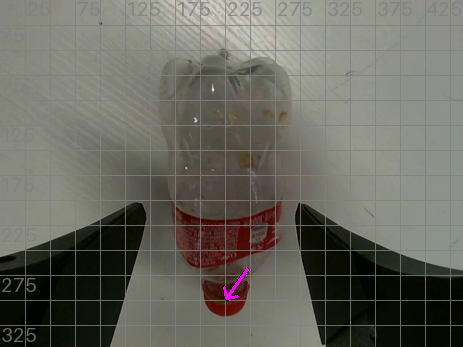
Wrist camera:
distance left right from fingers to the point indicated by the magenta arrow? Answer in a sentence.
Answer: That's 0.003 m to the right.
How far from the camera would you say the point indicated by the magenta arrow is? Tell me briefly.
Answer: Estimated at 0.183 m.
